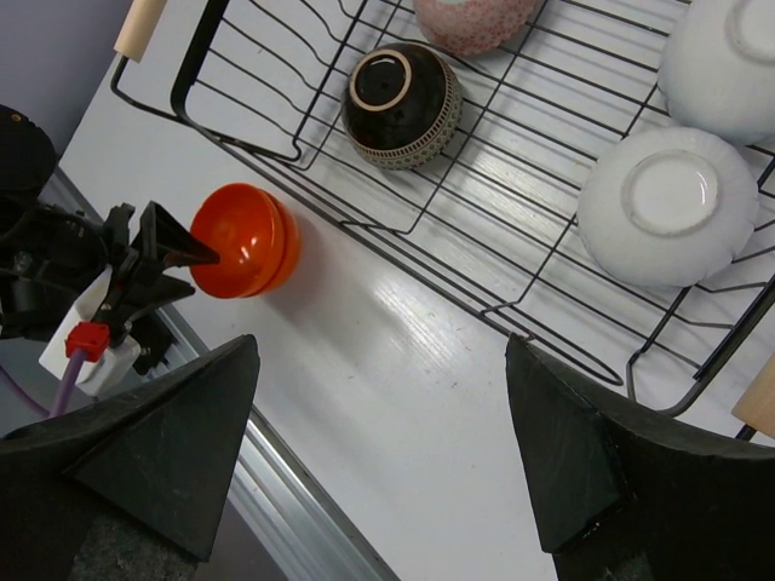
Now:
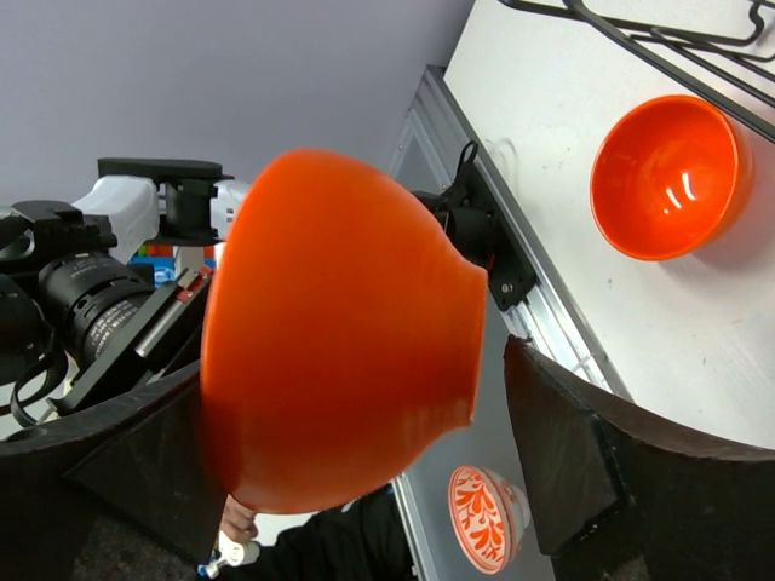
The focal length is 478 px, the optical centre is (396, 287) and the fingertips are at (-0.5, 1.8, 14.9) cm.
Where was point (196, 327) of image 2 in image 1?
out of view
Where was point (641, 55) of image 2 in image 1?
[230, 152]
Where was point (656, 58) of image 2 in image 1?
[240, 156]
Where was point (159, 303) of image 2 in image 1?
out of view
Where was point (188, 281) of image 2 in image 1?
out of view
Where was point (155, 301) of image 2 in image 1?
out of view
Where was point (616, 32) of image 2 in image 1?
[212, 137]
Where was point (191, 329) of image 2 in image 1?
out of view
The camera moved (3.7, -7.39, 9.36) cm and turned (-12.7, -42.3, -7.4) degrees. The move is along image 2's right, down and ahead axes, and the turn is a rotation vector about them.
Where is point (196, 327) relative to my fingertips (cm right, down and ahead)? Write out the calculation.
Match in image 1: out of view, so can't triangulate
Depth ~ 21.5 cm
Right of the camera = (x - centre x) * depth / focal length = (196 - 396) * 21.5 / 478 = -9.0 cm
Down from the camera = (y - centre y) * depth / focal length = (327 - 287) * 21.5 / 478 = 1.8 cm
From the fingertips = (right, down, depth) - fingertips = (-9.0, 1.8, 21.5) - (-0.5, 1.8, 14.9) = (-8.5, 0.0, 6.6) cm
Between the fingers? no
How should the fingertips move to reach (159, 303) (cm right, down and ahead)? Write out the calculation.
Match in image 1: out of view, so can't triangulate
Depth ~ 21.3 cm
Right of the camera = (x - centre x) * depth / focal length = (159 - 396) * 21.3 / 478 = -10.6 cm
Down from the camera = (y - centre y) * depth / focal length = (303 - 287) * 21.3 / 478 = 0.7 cm
From the fingertips = (right, down, depth) - fingertips = (-10.6, 0.7, 21.3) - (-0.5, 1.8, 14.9) = (-10.1, -1.1, 6.4) cm
Between the fingers? no
